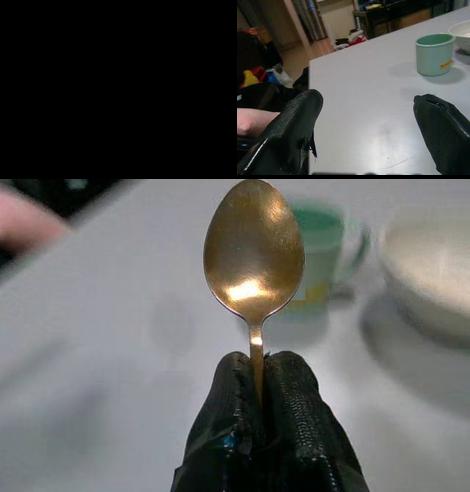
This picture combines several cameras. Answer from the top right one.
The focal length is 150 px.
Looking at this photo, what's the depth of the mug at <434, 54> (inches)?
13.0 in

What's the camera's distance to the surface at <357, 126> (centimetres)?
29.5 cm

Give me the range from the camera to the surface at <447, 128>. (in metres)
0.067 m

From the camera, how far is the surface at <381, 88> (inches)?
15.0 in

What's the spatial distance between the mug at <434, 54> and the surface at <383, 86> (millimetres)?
138 mm

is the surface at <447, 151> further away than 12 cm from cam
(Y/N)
N

